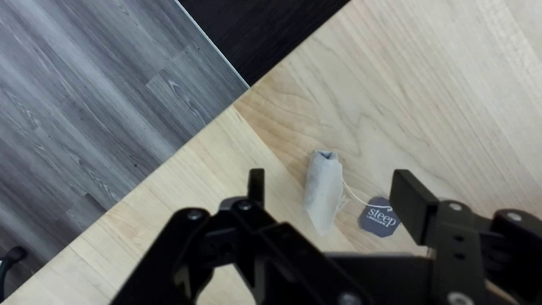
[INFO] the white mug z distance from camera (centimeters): No white mug visible.
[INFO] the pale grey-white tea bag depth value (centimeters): 19.5
